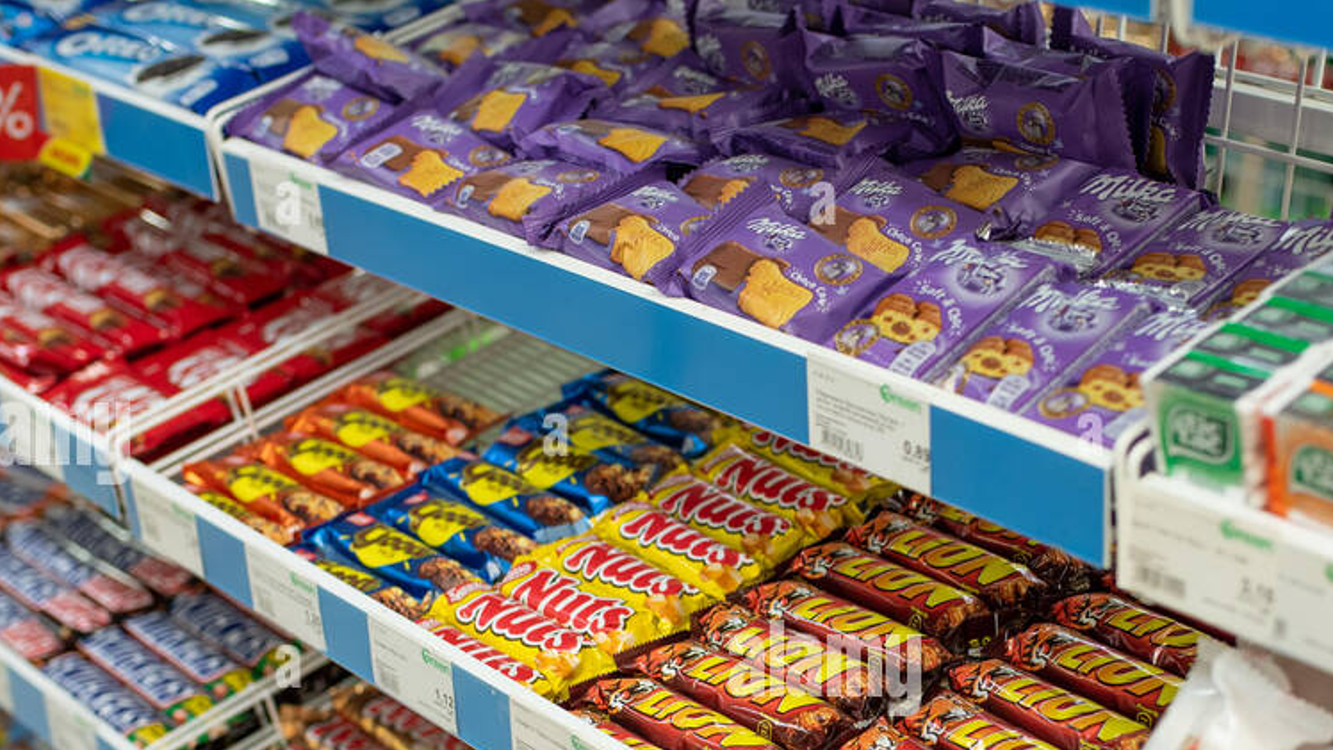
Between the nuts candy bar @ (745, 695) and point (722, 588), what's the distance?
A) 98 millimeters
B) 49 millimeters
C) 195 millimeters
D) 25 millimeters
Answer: A
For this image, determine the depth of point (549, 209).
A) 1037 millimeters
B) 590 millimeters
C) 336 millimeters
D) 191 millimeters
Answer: A
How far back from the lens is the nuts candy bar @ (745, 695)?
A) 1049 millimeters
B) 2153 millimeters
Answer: A
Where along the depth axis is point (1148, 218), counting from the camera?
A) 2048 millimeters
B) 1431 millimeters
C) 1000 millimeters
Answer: C
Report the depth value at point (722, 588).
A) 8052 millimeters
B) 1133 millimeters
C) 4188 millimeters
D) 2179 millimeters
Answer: B
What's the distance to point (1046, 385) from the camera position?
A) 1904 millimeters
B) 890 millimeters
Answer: B
